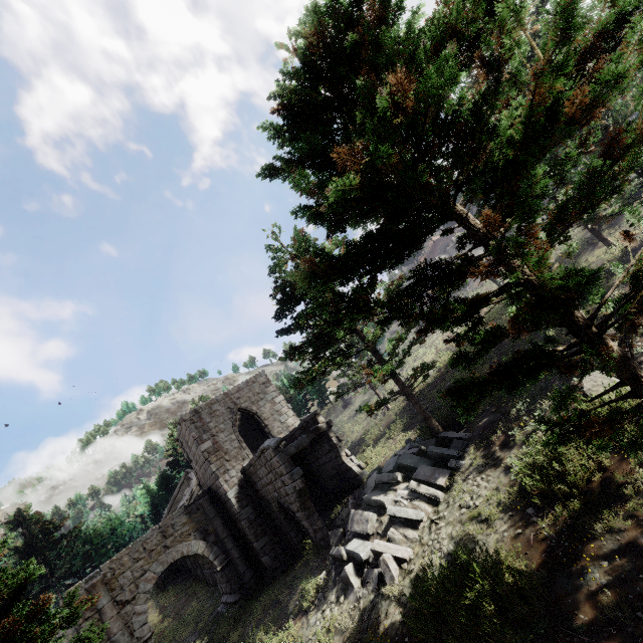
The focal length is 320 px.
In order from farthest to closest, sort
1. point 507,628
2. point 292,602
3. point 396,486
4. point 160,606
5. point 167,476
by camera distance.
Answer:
point 167,476, point 160,606, point 292,602, point 396,486, point 507,628

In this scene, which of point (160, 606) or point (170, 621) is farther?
point (160, 606)

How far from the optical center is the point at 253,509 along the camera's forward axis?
57.0 ft

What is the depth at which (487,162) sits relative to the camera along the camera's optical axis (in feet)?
12.7

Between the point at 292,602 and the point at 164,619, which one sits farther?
the point at 164,619

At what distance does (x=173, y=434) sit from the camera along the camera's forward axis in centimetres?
5225

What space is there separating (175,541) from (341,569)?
11.3 metres

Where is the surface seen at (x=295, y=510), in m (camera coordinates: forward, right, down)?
(14.45, -1.15, 8.51)

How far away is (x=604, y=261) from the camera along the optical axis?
1642cm

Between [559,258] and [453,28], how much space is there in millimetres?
24893

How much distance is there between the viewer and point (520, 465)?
7.16 metres

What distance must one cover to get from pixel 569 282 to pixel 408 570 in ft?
26.7

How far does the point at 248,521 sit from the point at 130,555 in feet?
19.5

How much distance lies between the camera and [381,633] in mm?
6949

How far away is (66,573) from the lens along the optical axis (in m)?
44.7

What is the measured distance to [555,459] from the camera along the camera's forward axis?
270 inches

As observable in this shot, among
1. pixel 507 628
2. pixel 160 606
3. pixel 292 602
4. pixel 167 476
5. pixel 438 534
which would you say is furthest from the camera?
pixel 167 476

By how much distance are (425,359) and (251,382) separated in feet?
45.9

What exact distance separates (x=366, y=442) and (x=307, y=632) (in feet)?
36.7

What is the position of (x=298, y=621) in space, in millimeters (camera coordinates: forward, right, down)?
(11094, -780, 10348)

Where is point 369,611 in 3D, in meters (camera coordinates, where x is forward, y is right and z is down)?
(8.04, 1.19, 7.25)

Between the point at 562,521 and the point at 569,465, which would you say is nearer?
the point at 562,521

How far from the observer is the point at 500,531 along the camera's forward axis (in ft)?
22.3
